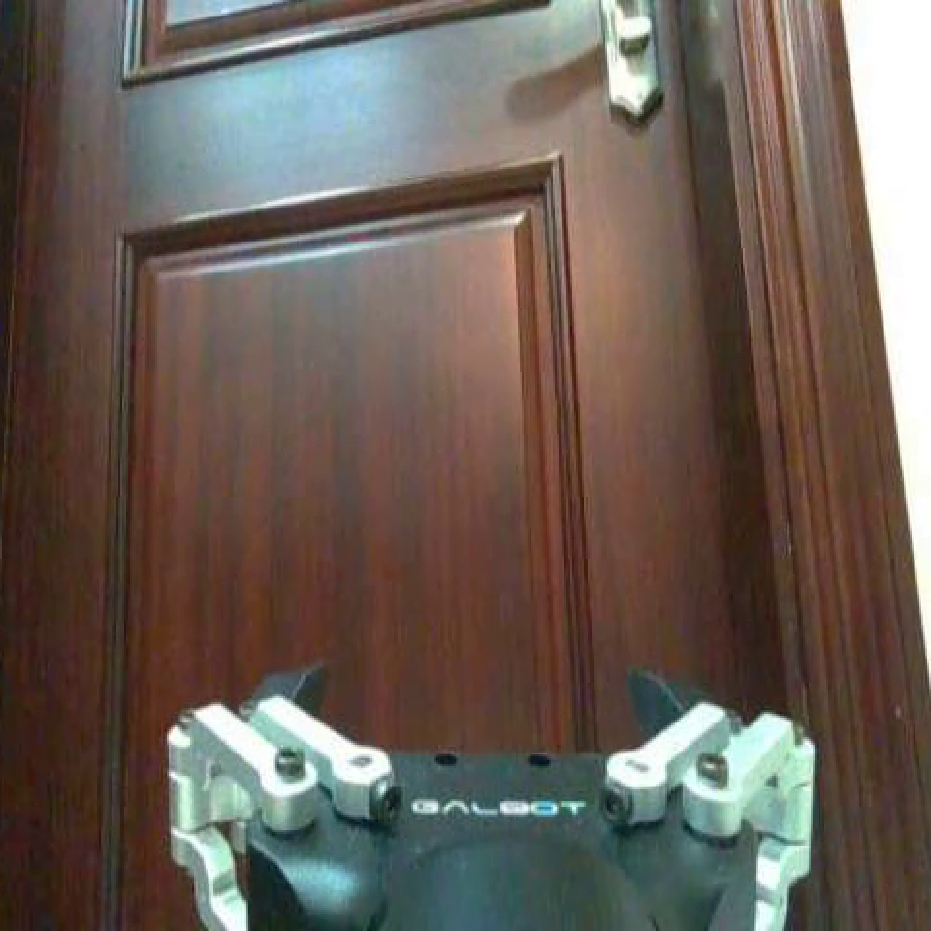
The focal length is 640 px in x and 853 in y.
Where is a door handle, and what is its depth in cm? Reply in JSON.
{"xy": [635, 88], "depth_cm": 58.4}
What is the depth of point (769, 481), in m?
0.443
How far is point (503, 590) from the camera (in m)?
0.555
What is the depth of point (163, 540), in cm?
61.3
